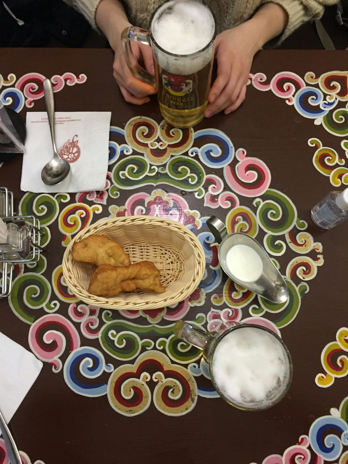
Who is nearer to the camera, the spot at column 193, row 29 or the metal utensil on table edge seen at column 56, row 162?
Answer: the spot at column 193, row 29
Next, the distance between the metal gravy boat seen at column 269, row 271 and the fried bread piece seen at column 125, row 279.
Answer: approximately 224 millimeters
I'd like the distance from the camera to the white paper napkin seen at column 73, row 147.
Answer: approximately 672 millimeters
So how far is the metal utensil on table edge seen at column 56, row 162 from the spot at column 193, row 29?
Answer: approximately 300 millimeters
